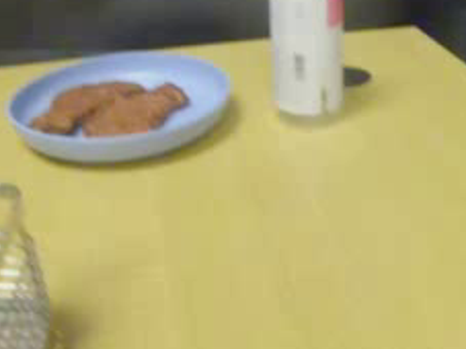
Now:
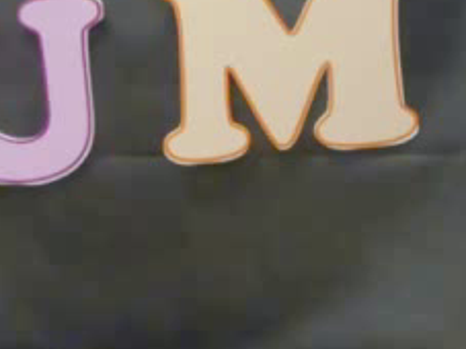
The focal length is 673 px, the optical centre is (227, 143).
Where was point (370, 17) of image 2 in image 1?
out of view
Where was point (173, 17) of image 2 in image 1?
out of view
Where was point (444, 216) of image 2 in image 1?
out of view
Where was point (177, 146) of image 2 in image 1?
out of view
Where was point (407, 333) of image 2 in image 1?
out of view
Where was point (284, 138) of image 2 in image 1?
out of view
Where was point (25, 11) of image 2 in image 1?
out of view
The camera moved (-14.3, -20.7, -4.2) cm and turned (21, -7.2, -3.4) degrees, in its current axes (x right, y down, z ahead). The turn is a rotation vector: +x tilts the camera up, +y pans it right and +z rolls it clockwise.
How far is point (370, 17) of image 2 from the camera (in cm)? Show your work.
In image 1: out of view, so can't triangulate
Depth by eye: about 89.2 cm
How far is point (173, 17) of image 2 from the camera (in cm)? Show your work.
In image 1: out of view, so can't triangulate
Depth by eye: about 90.6 cm
